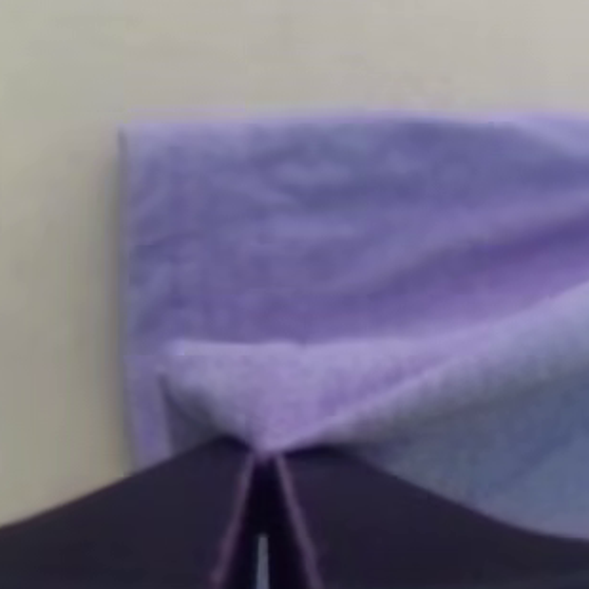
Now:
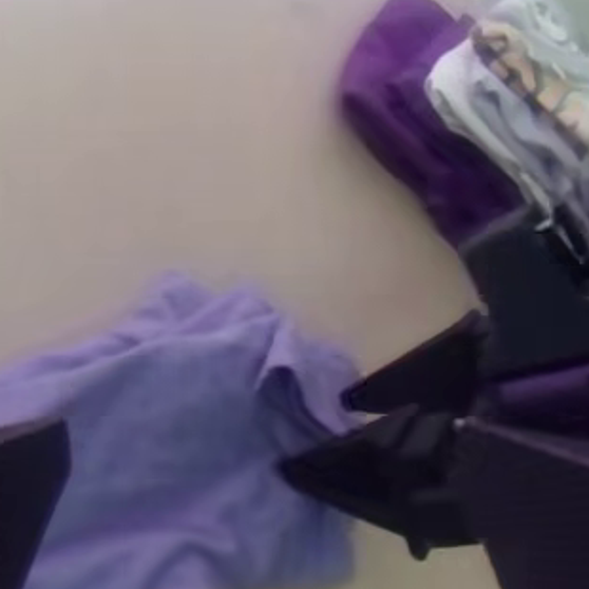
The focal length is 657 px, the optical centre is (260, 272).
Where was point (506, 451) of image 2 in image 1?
on the gripper
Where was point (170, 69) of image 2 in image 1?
out of view
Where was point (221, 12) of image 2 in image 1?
out of view
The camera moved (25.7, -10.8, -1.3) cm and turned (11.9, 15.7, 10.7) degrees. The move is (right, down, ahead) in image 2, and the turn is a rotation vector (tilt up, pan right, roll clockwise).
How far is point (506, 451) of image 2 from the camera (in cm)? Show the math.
Same point in image 1: it moves with the camera, so can't triangulate
Estimated depth ≈ 9.1 cm
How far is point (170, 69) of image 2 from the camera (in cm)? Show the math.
Same point in image 1: out of view, so can't triangulate
Estimated depth ≈ 47.0 cm
